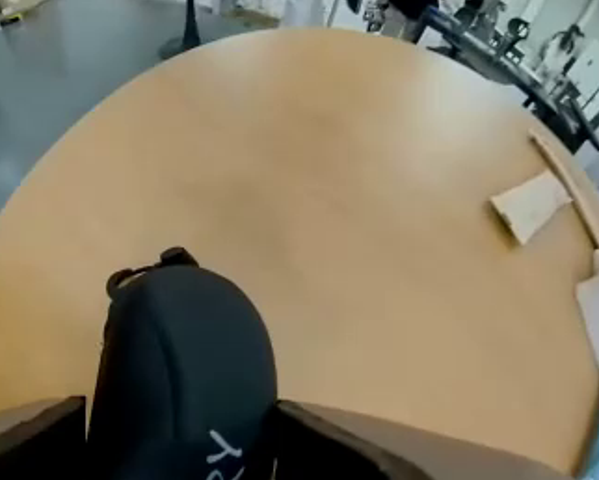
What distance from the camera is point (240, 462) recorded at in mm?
88

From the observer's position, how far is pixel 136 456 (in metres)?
0.073

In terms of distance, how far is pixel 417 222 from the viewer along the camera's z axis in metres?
0.265

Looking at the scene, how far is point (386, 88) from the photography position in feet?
1.140

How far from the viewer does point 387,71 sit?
14.50 inches

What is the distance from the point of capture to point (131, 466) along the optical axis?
0.235 ft

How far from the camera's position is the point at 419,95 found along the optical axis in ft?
1.189
